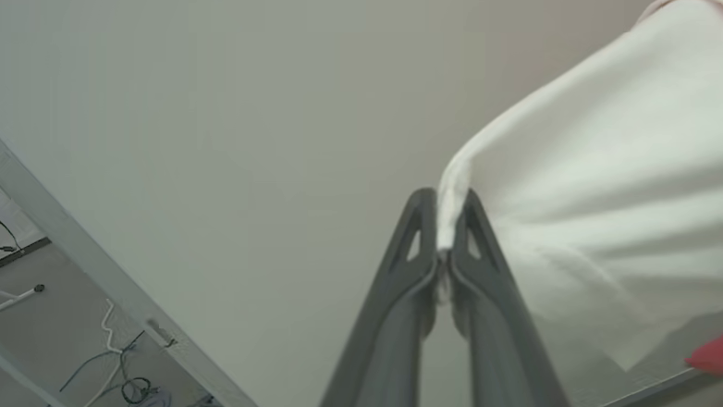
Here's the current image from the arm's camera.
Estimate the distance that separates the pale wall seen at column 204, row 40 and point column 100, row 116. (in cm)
9.2 centimetres.
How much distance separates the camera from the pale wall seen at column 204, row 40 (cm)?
29.9 centimetres.
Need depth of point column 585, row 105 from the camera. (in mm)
118 millimetres.
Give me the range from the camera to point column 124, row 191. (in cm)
35.6 centimetres.
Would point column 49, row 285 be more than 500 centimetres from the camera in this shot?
No.
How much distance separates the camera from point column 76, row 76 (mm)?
311 millimetres.
